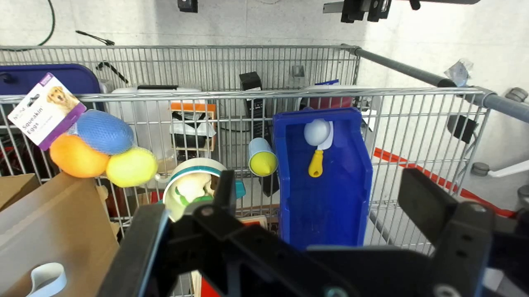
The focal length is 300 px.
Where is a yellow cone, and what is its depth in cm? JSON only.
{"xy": [263, 160], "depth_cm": 48.9}
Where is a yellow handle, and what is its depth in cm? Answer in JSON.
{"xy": [315, 164], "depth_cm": 56.2}
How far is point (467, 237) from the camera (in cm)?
9.0
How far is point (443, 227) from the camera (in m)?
0.12
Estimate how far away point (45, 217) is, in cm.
45.6
